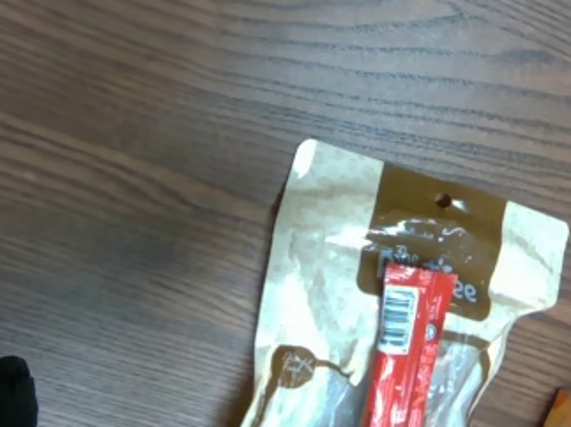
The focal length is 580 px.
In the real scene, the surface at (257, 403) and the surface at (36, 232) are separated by 5.2 inches, point to point.
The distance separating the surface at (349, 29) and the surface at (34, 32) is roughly 5.6 inches.
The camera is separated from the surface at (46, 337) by 11.4 inches.
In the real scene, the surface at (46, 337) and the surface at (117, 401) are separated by 1.9 inches, point to point.
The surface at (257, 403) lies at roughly 11.3 inches from the camera.
